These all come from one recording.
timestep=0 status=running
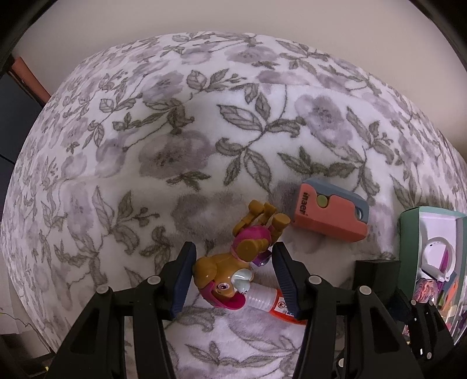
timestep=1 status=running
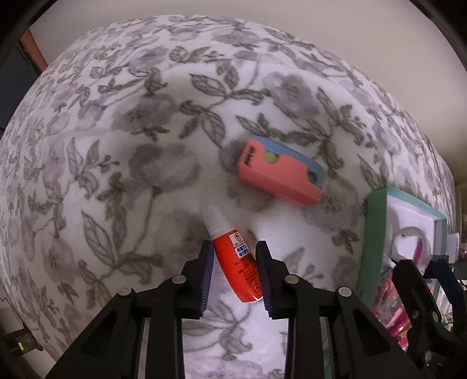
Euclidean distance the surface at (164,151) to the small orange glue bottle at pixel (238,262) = 0.111 m
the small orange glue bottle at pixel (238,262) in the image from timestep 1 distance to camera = 0.113 m
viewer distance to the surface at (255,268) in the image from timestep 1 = 0.113 m
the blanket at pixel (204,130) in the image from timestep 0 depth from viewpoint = 0.168 m
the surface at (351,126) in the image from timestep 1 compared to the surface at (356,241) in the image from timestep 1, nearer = the surface at (356,241) in the image from timestep 1
